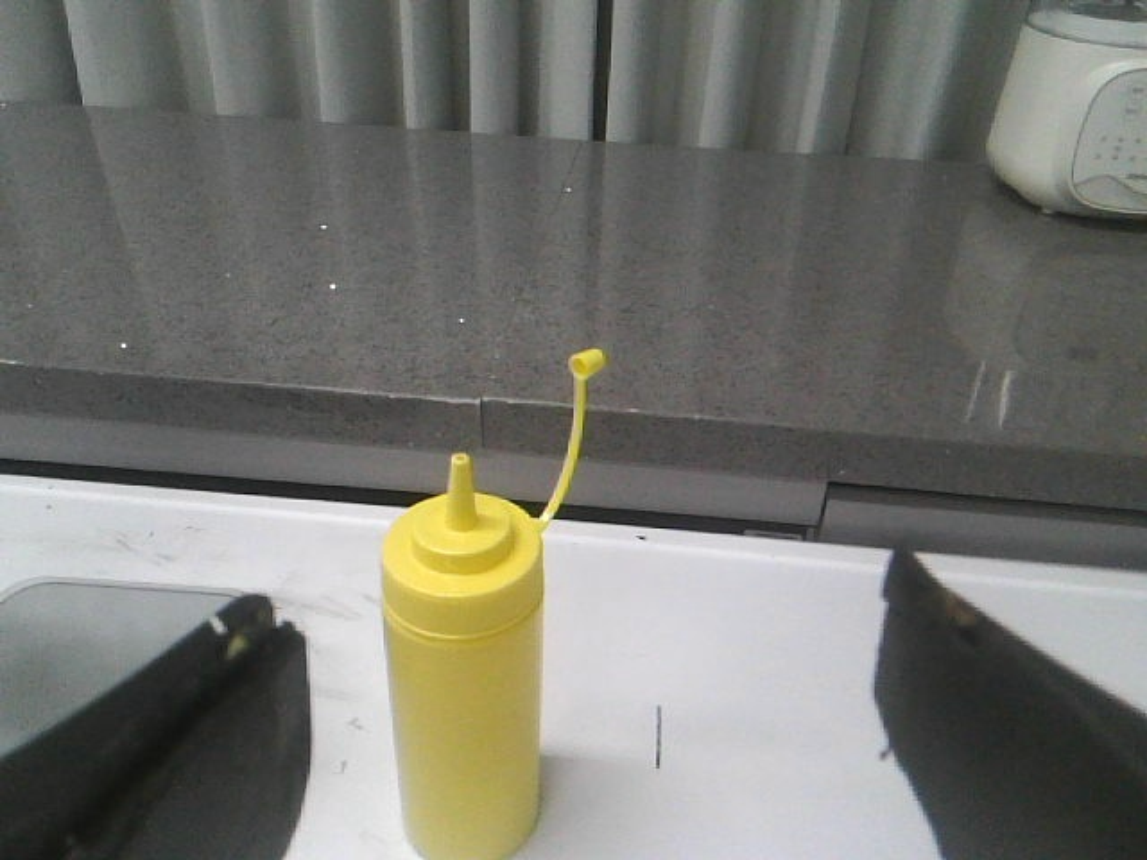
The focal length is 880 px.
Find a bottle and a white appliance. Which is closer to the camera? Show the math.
Bottle: at (463, 550), depth ≈ 31.1 cm
White appliance: at (1069, 129), depth ≈ 81.7 cm
Compare the depths: 31.1 < 81.7
Closer to the camera: bottle
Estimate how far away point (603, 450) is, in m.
0.56
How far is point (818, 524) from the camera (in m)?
0.59
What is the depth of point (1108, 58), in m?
0.79
